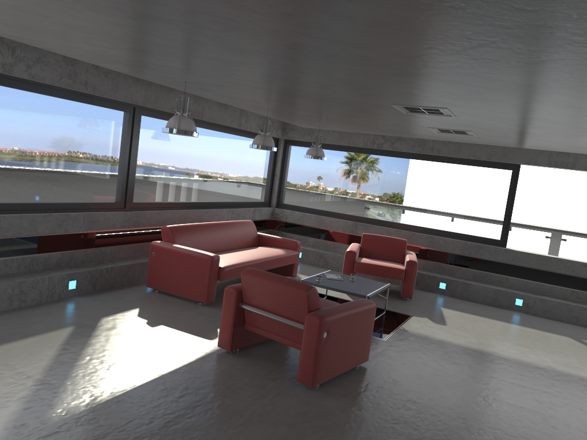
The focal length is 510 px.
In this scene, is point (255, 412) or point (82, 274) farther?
point (82, 274)

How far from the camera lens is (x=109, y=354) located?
15.1 ft

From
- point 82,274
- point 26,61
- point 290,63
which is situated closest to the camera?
point 290,63

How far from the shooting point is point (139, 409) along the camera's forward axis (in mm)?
3715

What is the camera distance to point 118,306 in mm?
5992

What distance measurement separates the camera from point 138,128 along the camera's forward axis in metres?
7.21

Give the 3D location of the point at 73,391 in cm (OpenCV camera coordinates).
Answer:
(-166, 130, 385)

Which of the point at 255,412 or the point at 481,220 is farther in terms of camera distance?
the point at 481,220

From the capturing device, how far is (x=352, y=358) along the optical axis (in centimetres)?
486

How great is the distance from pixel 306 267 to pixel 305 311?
544cm

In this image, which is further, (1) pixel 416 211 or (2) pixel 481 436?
(1) pixel 416 211

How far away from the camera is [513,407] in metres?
4.63

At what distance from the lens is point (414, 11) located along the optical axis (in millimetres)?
2234

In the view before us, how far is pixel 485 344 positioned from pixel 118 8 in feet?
18.6

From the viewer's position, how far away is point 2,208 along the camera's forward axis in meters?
5.59

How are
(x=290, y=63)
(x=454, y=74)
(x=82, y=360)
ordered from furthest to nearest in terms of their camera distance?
(x=82, y=360), (x=290, y=63), (x=454, y=74)

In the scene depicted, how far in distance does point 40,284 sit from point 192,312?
5.65ft

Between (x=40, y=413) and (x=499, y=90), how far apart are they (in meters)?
3.95

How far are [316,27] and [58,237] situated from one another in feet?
15.6

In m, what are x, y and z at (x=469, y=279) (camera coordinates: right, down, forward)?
(3.17, 1.08, 9.17)

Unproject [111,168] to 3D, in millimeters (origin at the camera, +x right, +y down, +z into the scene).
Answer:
(-2492, -710, 6959)

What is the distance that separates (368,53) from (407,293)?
571 centimetres

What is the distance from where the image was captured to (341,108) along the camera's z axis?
5927 mm
